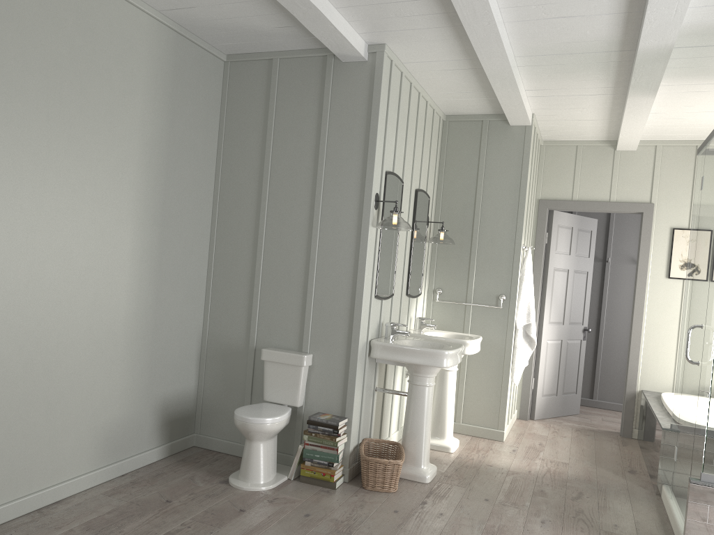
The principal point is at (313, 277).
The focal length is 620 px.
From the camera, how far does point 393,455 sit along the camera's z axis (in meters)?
4.16

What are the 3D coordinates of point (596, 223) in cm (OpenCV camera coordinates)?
(301, -57, 656)

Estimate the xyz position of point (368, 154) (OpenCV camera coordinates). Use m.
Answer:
(0.35, -0.78, 3.89)

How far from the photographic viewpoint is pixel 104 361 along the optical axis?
351 cm

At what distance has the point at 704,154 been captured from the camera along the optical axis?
3.88 m

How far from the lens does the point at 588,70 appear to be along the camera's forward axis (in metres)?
4.02

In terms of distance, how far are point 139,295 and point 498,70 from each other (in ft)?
8.65

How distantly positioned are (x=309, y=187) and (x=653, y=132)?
3401mm

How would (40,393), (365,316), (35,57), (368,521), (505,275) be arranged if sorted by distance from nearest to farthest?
(35,57) → (40,393) → (368,521) → (365,316) → (505,275)

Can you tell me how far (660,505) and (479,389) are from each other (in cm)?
164

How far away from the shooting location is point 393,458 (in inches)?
163

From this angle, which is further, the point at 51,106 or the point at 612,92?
the point at 612,92

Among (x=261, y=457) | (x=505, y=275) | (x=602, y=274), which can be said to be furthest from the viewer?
(x=602, y=274)

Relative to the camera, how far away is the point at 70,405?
3294 mm

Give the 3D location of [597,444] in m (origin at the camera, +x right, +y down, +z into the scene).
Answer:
(2.48, 1.47, 5.40)

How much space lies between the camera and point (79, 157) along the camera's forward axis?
3.20 metres

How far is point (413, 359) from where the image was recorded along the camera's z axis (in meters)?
3.92

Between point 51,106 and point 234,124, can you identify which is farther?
point 234,124

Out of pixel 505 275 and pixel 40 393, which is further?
pixel 505 275

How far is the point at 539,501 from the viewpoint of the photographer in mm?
3881

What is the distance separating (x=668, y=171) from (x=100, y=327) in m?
5.13

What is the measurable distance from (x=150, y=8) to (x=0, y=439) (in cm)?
248

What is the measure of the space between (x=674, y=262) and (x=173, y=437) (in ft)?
15.2
